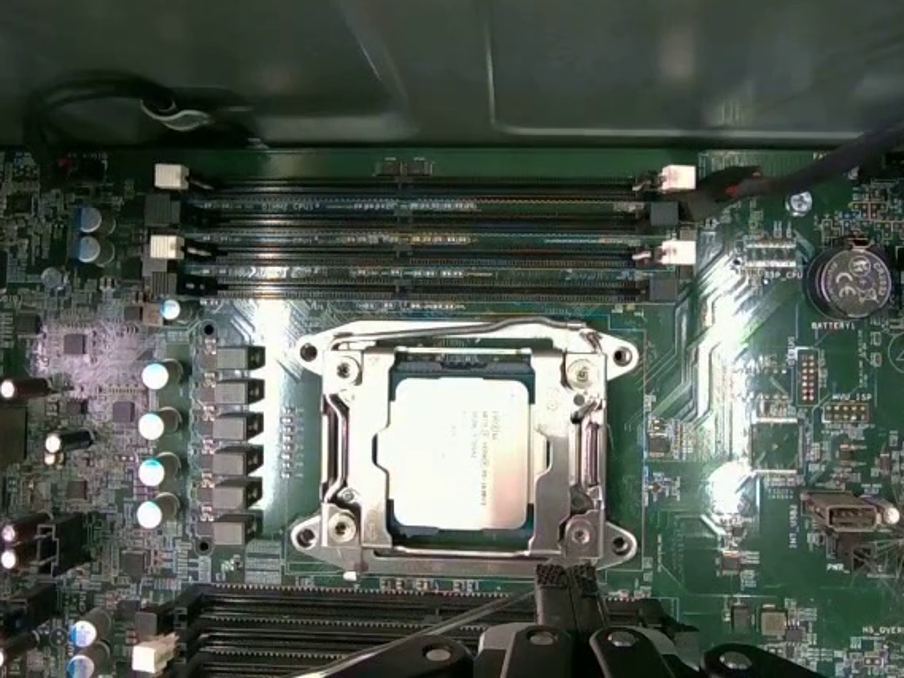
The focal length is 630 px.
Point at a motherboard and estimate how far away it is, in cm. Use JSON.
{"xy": [304, 396], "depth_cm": 19.2}
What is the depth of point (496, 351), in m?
0.184
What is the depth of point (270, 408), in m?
0.192
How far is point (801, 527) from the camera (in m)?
0.185
